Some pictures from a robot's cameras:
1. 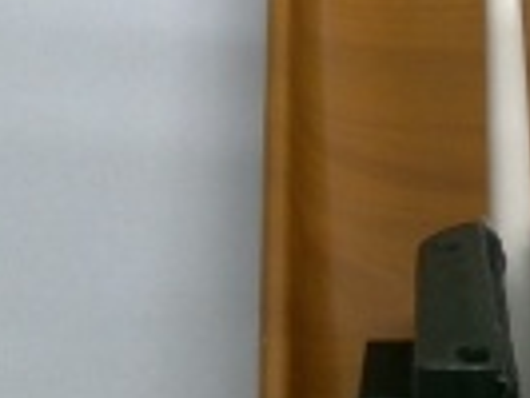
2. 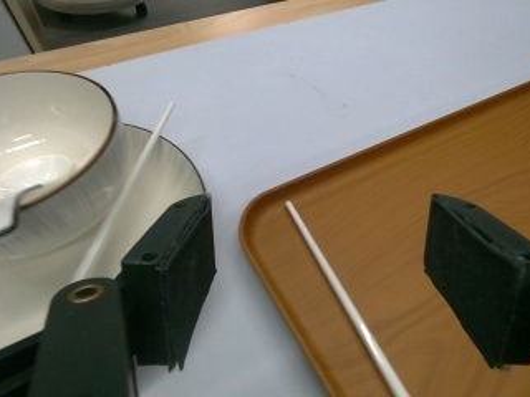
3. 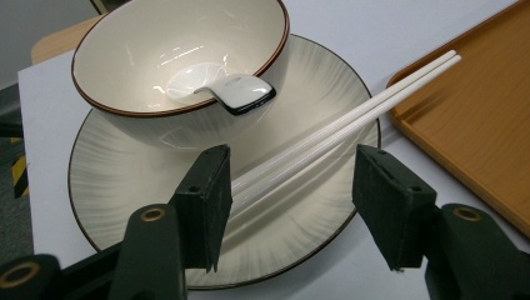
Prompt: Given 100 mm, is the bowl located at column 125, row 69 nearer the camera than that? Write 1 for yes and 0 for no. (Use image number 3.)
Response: 0

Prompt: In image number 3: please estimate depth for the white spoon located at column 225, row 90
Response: About 97 mm.

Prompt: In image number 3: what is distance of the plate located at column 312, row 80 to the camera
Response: I'd estimate 194 mm.

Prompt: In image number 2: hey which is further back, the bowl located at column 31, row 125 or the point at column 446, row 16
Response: The farther one is the point at column 446, row 16.

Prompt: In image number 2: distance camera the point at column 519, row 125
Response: Its depth is about 297 mm.

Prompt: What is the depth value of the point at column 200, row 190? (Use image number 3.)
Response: 69 mm or so.

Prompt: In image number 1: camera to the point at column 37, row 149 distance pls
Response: 132 mm or so.

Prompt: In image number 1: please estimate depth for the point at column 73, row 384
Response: The depth is 112 mm.

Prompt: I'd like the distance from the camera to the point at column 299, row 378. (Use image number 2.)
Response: Close to 177 mm.

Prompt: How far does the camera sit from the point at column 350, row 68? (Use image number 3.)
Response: 172 mm, roughly.

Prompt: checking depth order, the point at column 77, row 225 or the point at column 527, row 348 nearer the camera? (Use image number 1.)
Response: The point at column 527, row 348 is closest.

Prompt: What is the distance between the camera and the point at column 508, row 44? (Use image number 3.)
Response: 208 mm from the camera.

